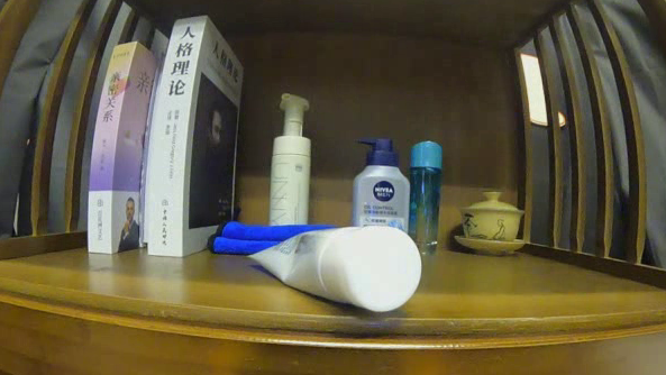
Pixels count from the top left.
Say whether the white tube seen at (345, 266) sits closer to the lens than the white pump bottle seen at (290, 163) does. Answer yes or no. -> yes
Which of the folded blue cloth seen at (261, 236) or the grey pump bottle seen at (381, 185) is the shorter distance from the camera? -> the folded blue cloth
Camera distance of the small lidded tea bowl seen at (492, 222)? (Unit: cm) -> about 38.8 cm
Depth reading at the blue-capped bottle seen at (426, 191)? (Unit: cm) -> about 39.8 cm
Distance from camera to pixel (359, 148): does it exceed 60 cm? Answer yes or no. -> no
How far is the grey pump bottle seen at (381, 185) away from pixel (199, 17)? (Unit: cm) -> about 27.8 cm
So how much further back is pixel (473, 40) than the countertop seen at (137, 286), then? (Unit: cm) -> about 33.3 cm
Work out how much farther pixel (475, 129) lies from the camera than pixel (199, 17) does. (Unit: cm) -> about 18.6 cm
